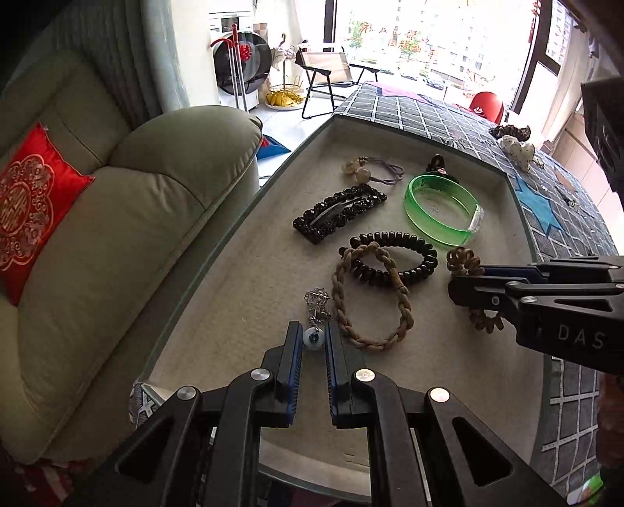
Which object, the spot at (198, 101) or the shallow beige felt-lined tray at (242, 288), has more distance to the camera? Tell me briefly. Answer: That would be the spot at (198, 101).
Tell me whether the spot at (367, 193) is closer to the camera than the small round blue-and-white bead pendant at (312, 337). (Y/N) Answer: N.
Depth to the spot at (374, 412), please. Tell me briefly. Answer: Roughly 62 millimeters.
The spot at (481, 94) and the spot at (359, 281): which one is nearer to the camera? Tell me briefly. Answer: The spot at (359, 281) is closer.
